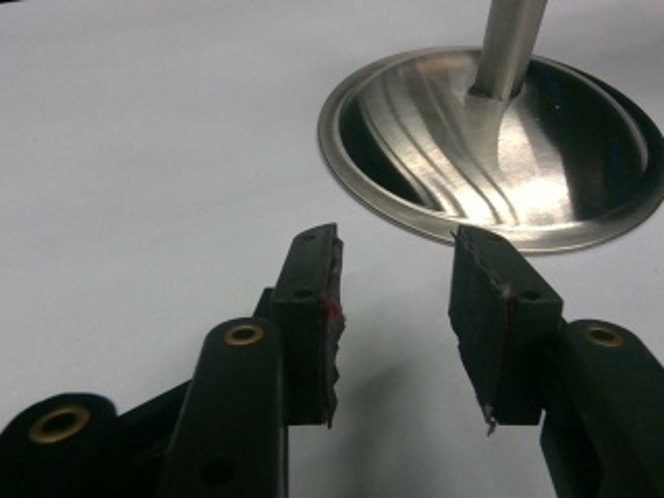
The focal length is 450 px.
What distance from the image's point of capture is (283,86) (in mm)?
226

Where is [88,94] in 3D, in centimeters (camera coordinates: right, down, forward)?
(-12.0, -7.6, 22.8)

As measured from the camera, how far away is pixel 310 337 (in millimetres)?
74

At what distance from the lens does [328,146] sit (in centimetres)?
18.8

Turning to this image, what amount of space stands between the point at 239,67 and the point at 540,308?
0.711 feet

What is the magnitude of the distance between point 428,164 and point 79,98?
173 mm

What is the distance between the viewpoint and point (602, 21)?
0.869ft

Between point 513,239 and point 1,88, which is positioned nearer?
point 513,239

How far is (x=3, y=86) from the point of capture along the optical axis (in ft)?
0.771

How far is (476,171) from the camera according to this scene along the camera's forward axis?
170 millimetres

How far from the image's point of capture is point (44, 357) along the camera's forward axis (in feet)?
0.438

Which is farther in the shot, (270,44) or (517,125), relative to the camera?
(270,44)

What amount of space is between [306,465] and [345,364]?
0.094 ft

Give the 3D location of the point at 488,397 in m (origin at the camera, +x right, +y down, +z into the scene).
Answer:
(0.027, 0.026, 0.077)

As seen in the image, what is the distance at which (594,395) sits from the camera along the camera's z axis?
5.5cm

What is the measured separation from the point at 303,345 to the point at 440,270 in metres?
0.084

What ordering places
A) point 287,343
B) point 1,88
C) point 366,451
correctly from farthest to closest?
1. point 1,88
2. point 366,451
3. point 287,343

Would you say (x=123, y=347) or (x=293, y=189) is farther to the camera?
(x=293, y=189)

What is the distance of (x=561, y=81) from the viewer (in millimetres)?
203

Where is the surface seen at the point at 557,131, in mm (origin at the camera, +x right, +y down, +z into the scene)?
(93, -48, 180)

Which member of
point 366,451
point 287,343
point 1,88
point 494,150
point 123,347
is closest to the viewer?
point 287,343

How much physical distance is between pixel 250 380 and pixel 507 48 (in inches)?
6.20

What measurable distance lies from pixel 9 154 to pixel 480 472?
217 millimetres
